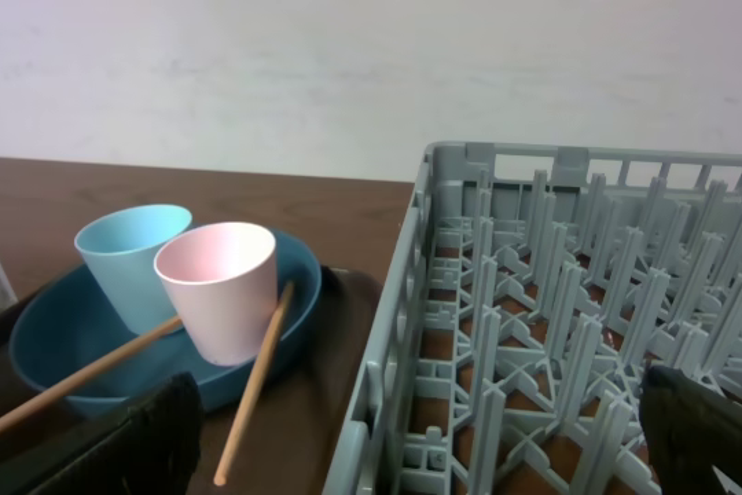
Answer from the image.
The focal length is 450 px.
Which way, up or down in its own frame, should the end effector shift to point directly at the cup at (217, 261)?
down
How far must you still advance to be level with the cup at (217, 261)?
around 0.220 metres
